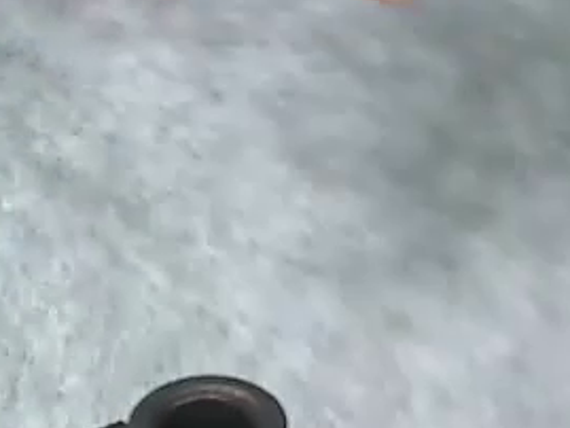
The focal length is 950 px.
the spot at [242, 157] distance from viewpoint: 17 cm
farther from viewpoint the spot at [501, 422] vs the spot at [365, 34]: the spot at [501, 422]
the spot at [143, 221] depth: 17 cm
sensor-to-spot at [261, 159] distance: 17 cm
